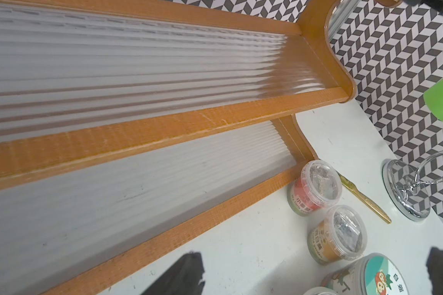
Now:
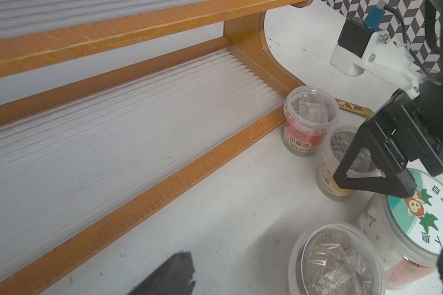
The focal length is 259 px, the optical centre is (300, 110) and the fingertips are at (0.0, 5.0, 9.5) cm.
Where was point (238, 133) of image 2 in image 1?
[260, 184]
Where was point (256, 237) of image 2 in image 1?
[257, 281]
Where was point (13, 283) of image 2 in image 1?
[78, 283]
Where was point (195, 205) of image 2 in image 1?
[215, 240]
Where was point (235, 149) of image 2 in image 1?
[255, 198]
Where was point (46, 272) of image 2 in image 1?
[104, 279]
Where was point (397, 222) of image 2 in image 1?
out of view
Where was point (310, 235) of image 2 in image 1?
out of view
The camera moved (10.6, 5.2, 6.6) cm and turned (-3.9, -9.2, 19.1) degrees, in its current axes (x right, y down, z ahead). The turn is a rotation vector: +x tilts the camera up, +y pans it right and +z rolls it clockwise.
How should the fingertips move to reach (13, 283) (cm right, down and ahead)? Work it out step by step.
Match in image 1: (78, 283)
Lens distortion: small
With the camera's turn undone = (78, 283) rotated by (3.9, 9.2, -19.1) degrees = (203, 292)
Disparity in x = 203 - 13 = 190 px
Pixels from centre = 203 - 300 = -97 px
Depth = (focal length * move right - pixels from centre * move ahead) / disparity = (259 * 10.6 - (-97) * 6.6) / 190 = (2745.4 - (-640.2)) / 190 = 3385.6 / 190 = 17.8 cm
Right of the camera: about -20.0 cm
Down from the camera: about 11.1 cm
Offset = (right, down, depth) - fingertips = (-20.0, 11.1, 17.8) - (0.0, 5.0, 9.5) = (-20.0, 6.1, 8.3) cm
Would the fingertips close on that exact spot? no
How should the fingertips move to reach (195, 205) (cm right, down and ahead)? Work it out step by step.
Match in image 1: (215, 240)
Lens distortion: small
With the camera's turn undone = (215, 240) rotated by (3.9, 9.2, -19.1) degrees = (301, 229)
Disparity in x = 301 - 195 = 106 px
Pixels from centre = 301 - 300 = 1 px
Depth = (focal length * move right - pixels from centre * move ahead) / disparity = (259 * 10.6 - 1 * 6.6) / 106 = (2745.4 - 6.6) / 106 = 2738.8 / 106 = 25.8 cm
Right of the camera: about -10.6 cm
Down from the camera: about 8.9 cm
Offset = (right, down, depth) - fingertips = (-10.6, 8.9, 25.8) - (0.0, 5.0, 9.5) = (-10.6, 3.9, 16.3) cm
Would the fingertips close on that exact spot? no
